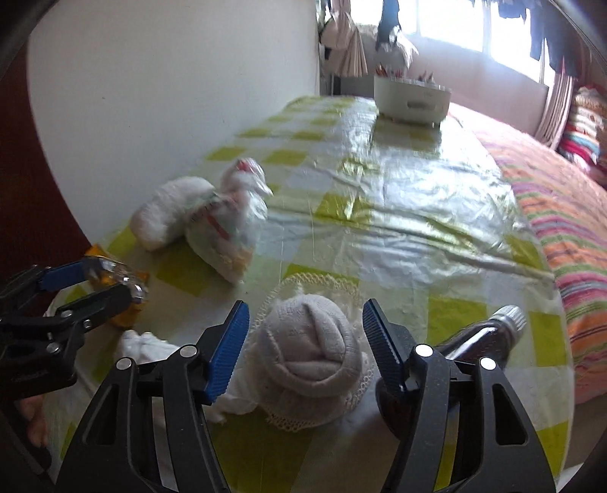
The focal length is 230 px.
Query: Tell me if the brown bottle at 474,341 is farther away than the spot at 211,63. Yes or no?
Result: No
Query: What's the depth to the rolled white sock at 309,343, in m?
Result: 0.102 metres from the camera.
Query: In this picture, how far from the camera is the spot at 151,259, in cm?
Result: Depth: 19.6 centimetres.
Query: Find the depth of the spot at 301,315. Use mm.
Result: 111 millimetres, roughly.
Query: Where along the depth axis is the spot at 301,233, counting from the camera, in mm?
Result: It's roughly 215 millimetres from the lens.
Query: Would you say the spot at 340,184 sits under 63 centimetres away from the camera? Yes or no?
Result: Yes
